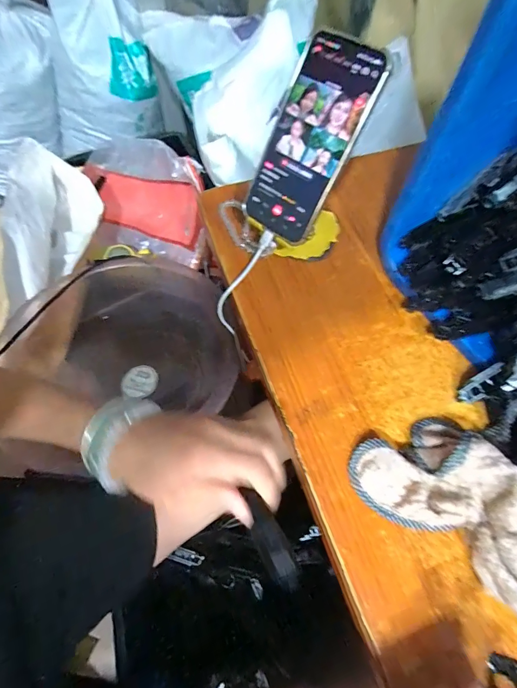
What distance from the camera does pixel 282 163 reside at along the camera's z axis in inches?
13.72

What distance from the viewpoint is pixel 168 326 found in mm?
658

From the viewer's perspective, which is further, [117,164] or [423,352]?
[117,164]

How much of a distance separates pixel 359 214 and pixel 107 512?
1.639ft

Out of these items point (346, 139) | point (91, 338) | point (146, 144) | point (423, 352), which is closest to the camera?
point (346, 139)

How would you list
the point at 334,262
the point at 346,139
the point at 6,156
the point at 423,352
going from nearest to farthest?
the point at 346,139 → the point at 423,352 → the point at 334,262 → the point at 6,156

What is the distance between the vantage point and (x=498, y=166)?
1.089ft

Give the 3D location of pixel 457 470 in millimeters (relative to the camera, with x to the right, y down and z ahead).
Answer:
(154, 98, 272)

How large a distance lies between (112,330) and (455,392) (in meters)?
0.58

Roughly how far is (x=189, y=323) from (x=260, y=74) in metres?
0.53

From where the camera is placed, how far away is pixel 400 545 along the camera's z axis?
27.7 centimetres

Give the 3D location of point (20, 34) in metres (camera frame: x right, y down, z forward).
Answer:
(-0.593, -0.774, 0.880)

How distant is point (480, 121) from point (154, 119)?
0.95 m

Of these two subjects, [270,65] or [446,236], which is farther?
[270,65]

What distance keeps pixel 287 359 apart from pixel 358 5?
1540 mm

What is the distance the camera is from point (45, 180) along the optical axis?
28.51 inches

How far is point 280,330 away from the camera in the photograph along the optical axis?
0.36 m

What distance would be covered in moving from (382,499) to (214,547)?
0.41 m

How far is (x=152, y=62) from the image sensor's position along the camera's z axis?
87.2cm

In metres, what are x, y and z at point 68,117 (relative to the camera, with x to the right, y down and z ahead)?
(-0.506, -0.605, 0.941)

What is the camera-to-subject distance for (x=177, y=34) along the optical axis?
84.7cm

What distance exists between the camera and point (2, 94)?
85.7cm

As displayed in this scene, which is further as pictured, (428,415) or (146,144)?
(146,144)
